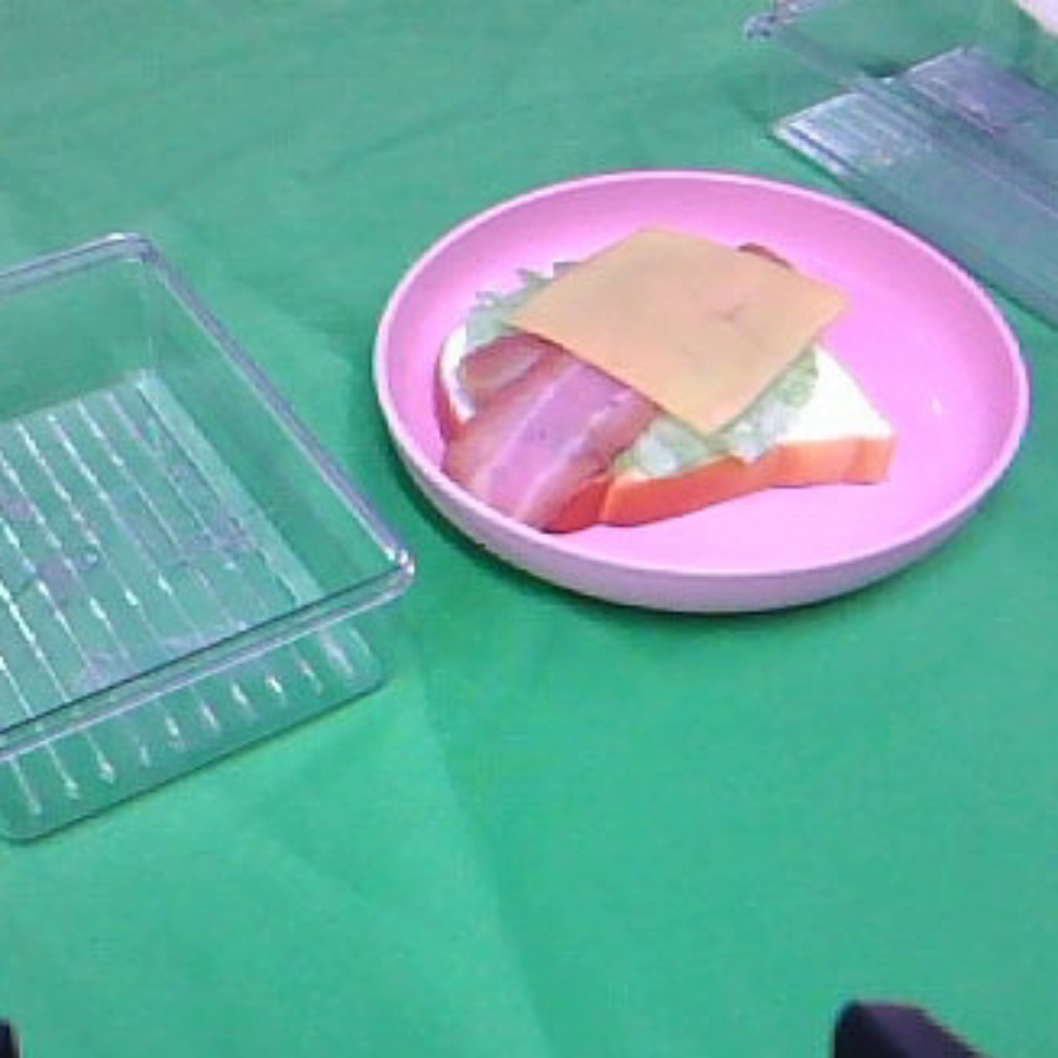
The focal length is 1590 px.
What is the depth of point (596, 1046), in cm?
39.6
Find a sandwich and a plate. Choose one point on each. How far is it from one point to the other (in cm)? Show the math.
Sandwich: at (651, 380), depth ≈ 50.8 cm
Plate: at (923, 338), depth ≈ 55.2 cm
Offset across the image ≈ 10.2 cm
Depth offset = 55.2 - 50.8 = 4.4 cm
Distance = √(offset across the image² + depth offset²) = √(10.2² + 4.4²) = 11.1 cm
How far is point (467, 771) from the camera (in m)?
0.452
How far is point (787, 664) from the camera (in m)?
0.477
